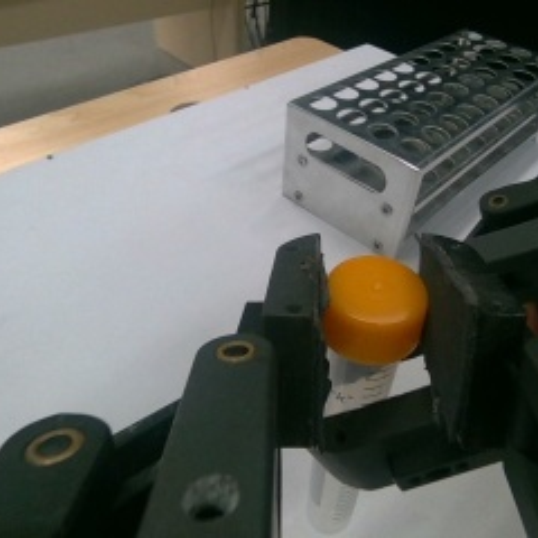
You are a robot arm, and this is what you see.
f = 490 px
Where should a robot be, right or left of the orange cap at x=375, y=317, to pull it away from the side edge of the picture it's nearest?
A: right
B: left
B
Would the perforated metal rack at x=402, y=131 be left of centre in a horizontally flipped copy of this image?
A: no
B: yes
B
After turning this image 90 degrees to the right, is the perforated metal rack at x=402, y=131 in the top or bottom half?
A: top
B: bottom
B
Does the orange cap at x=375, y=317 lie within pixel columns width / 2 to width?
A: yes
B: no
A
